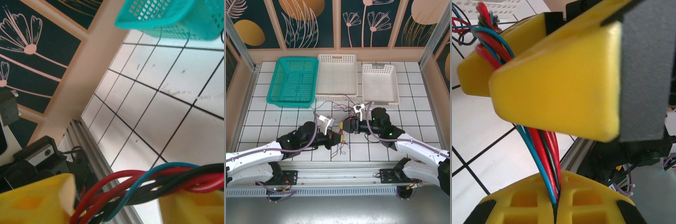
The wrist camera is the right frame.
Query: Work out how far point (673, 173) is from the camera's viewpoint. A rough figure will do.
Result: 701mm
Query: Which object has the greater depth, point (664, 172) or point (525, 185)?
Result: point (664, 172)
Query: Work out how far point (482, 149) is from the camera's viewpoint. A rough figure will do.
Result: 248mm
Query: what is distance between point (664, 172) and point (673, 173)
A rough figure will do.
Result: 89mm
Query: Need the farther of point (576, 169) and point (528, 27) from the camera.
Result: point (576, 169)
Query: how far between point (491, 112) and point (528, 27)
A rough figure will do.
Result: 202mm
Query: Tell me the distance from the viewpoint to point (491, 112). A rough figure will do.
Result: 281mm
